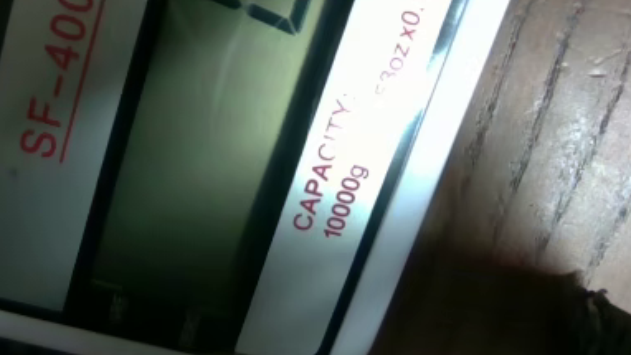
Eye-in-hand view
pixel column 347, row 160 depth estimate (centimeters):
7.7
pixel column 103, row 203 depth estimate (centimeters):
7.4
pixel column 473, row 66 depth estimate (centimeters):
7.5
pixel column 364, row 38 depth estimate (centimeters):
7.2
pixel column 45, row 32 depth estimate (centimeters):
6.7
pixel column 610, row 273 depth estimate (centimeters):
9.6
